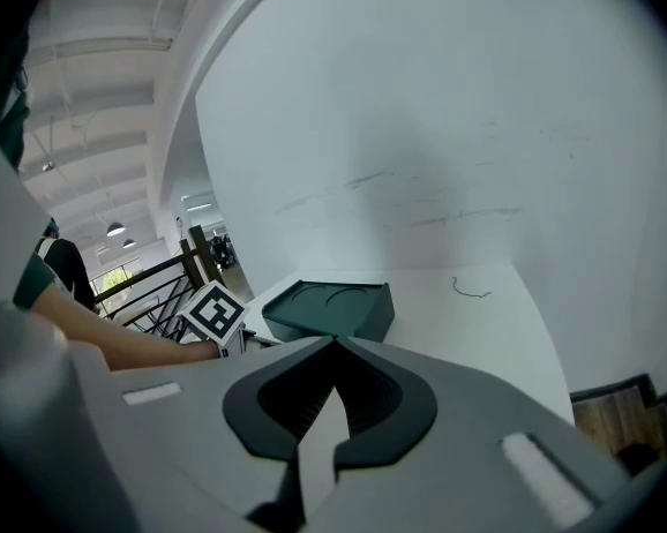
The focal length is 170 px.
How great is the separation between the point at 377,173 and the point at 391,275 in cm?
29.6

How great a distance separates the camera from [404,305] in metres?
0.370

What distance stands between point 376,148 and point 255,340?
502 millimetres

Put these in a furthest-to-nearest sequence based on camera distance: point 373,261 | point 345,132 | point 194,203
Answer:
point 194,203 > point 373,261 > point 345,132

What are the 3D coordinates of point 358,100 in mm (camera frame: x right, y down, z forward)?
(65, -446, 353)

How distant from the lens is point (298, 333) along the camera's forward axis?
30.8cm

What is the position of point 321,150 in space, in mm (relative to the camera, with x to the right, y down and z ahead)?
(-40, -362, 480)

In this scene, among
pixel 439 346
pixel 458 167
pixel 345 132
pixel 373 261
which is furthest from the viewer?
pixel 373 261

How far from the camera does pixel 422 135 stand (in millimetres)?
325

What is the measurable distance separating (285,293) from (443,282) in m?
0.390

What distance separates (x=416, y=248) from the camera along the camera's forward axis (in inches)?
18.34

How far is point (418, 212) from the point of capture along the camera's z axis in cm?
42.0

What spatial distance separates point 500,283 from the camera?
298 millimetres

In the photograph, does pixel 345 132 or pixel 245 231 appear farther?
pixel 245 231

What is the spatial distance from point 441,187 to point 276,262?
30.35 inches

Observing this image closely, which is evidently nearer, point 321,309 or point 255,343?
point 255,343

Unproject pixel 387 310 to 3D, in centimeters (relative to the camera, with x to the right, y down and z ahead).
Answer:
(9.8, 8.2, 30.8)

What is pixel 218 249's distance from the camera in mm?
4865

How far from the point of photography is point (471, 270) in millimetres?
381

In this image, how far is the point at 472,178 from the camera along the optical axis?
12.23 inches

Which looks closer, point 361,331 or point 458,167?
point 361,331

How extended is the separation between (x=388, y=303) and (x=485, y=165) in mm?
386

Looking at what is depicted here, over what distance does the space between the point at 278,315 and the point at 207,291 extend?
0.171 metres
